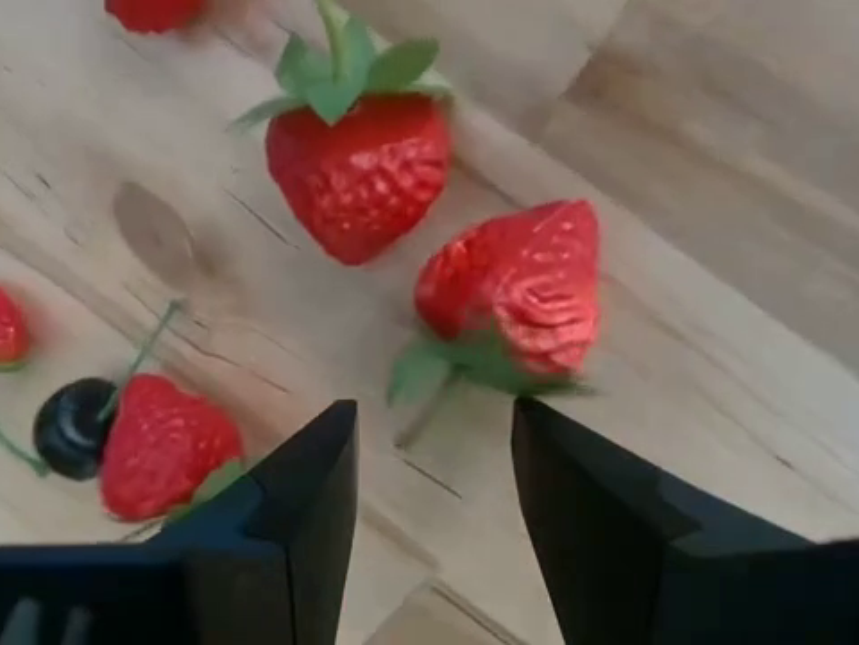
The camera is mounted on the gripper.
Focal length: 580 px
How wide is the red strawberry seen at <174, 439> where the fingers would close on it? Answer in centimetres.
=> 2.5 centimetres
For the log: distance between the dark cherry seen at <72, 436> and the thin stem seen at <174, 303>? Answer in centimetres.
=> 4.0 centimetres
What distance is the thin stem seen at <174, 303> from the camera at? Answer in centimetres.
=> 14.2 centimetres
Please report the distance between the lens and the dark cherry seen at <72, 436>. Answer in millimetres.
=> 139 millimetres
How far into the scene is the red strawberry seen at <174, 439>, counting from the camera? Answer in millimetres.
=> 127 millimetres
